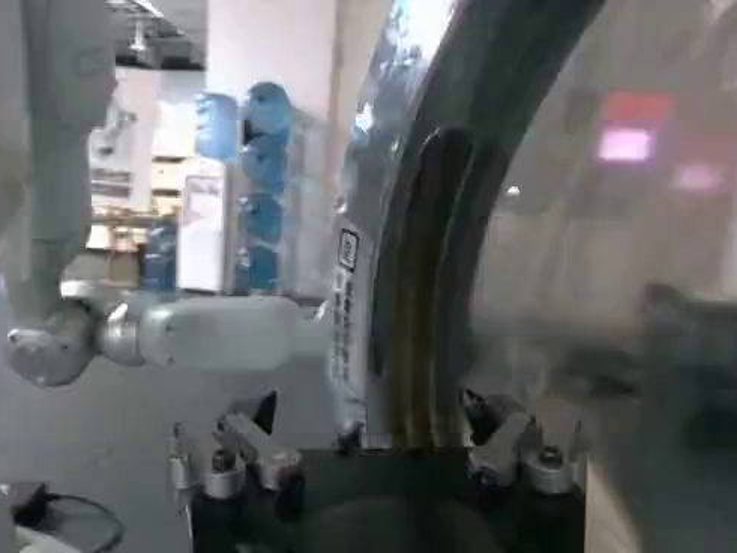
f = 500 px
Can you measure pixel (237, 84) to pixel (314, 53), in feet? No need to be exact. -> Approximately 2 feet
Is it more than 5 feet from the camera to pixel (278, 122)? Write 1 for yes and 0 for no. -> 1
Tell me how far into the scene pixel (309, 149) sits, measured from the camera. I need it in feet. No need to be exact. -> Approximately 12 feet
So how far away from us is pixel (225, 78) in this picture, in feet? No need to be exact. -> Approximately 12 feet
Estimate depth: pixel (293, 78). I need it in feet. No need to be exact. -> Approximately 12 feet
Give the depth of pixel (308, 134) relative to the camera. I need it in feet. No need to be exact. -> Approximately 12 feet
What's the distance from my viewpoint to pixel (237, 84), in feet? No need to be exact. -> Approximately 12 feet
